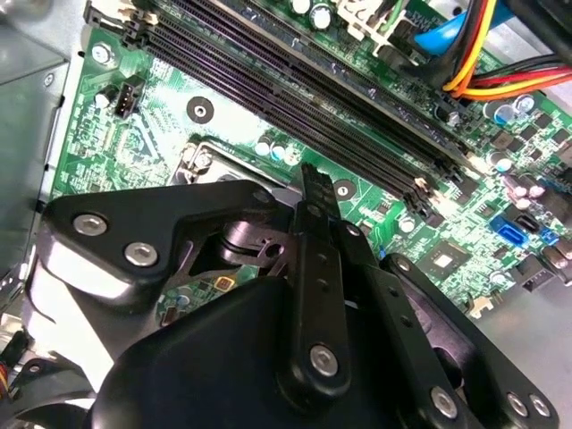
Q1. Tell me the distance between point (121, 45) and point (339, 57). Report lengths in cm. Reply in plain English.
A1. Point (121, 45) and point (339, 57) sit about 8.1 cm from each other.

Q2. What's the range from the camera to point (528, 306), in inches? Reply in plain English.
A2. Looking through the camera, point (528, 306) is about 8.1 in away.

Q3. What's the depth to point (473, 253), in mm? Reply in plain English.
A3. Point (473, 253) sits 189 mm from the camera.

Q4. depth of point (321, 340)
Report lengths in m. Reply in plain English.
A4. The estimated depth of point (321, 340) from the camera is 0.068 m.

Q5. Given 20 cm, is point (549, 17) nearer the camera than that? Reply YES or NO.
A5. YES.

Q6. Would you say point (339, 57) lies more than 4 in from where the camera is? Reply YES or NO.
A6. YES.

